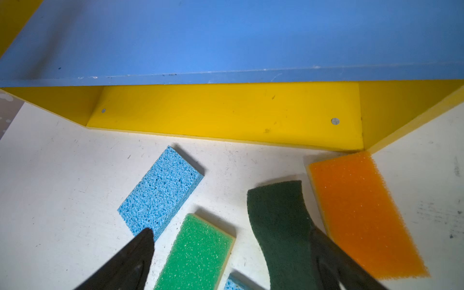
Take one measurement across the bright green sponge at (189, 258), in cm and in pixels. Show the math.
Real span ≈ 6.8 cm
Edge pixels: (171, 250), (222, 273)
Span in pixels = √((222 - 171)² + (273 - 250)²) = 56 px
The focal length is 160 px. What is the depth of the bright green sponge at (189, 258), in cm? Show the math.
Distance = focal length · real span / span in pixels = 160 · 6.8 / 56 = 19.4 cm
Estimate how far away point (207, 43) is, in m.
0.13
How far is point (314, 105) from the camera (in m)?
0.23
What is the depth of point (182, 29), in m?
0.15
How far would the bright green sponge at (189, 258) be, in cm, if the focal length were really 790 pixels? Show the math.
Distance = focal length · real span / span in pixels = 790 · 6.8 / 56 = 95.9 cm
